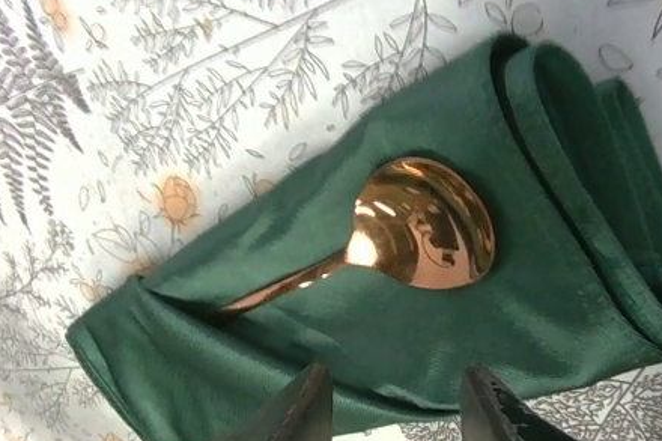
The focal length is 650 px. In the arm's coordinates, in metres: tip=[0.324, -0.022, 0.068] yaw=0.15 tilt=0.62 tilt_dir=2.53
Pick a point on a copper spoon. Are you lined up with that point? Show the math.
Copper spoon: at (422, 240)
Where the gripper would land if lowered straight down: (470, 295)
Error right in the image: about -0.009 m
Error up in the image: about 0.020 m
Image right, in the arm's axes = (cos(yaw), sin(yaw)) = (cos(0.15), sin(0.15)) = (0.989, 0.149)
Image up, in the arm's axes = (-sin(yaw), cos(yaw)) = (-0.149, 0.989)
Move = error right * image right + error up * image up = -0.009 * (0.989, 0.149) + 0.020 * (-0.149, 0.989) = (-0.012, 0.018) m
Goal = tip + move = (0.324, -0.022) + (-0.012, 0.018) = (0.312, -0.004) m
Distance to move = sqrt((-0.012)^2 + 0.018^2) = 0.022 m
Lined up (within 0.02 m)? 0.022 >= 0.02, so no
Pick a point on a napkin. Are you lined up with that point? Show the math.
Napkin: at (586, 307)
Where the gripper would land if lowered straight down: (470, 295)
Error right in the image: about 0.033 m
Error up in the image: about 0.007 m
Image right, in the arm's axes = (cos(yaw), sin(yaw)) = (cos(0.15), sin(0.15)) = (0.989, 0.149)
Image up, in the arm's axes = (-sin(yaw), cos(yaw)) = (-0.149, 0.989)
Move = error right * image right + error up * image up = 0.033 * (0.989, 0.149) + 0.007 * (-0.149, 0.989) = (0.032, 0.012) m
Goal = tip + move = (0.324, -0.022) + (0.032, 0.012) = (0.356, -0.010) m
Distance to move = sqrt(0.032^2 + 0.012^2) = 0.034 m
Lined up (within 0.02 m)? 0.034 >= 0.02, so no
